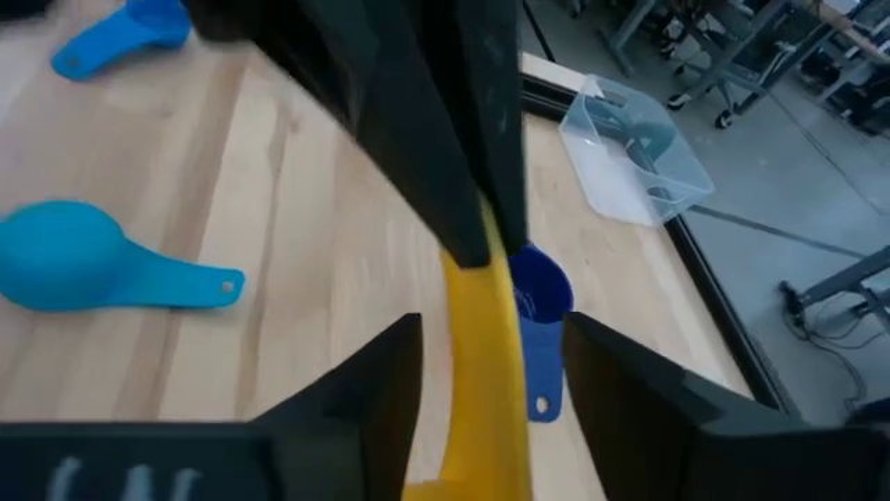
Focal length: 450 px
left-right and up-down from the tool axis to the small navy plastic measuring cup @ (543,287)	right 65 millimeters / down 94 millimeters
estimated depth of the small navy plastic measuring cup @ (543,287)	355 millimeters
